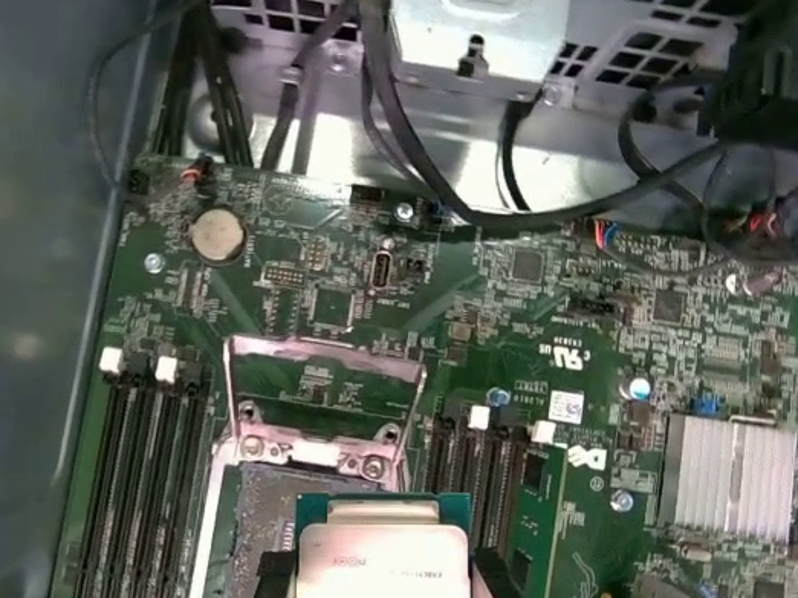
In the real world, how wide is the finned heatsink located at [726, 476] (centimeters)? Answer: Best guess: 4.7 centimeters.
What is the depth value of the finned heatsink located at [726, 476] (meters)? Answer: 0.225 meters from the camera.
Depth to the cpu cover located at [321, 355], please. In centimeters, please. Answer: I'd estimate 23.7 centimeters.
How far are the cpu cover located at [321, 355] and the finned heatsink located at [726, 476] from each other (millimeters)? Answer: approx 159 millimeters
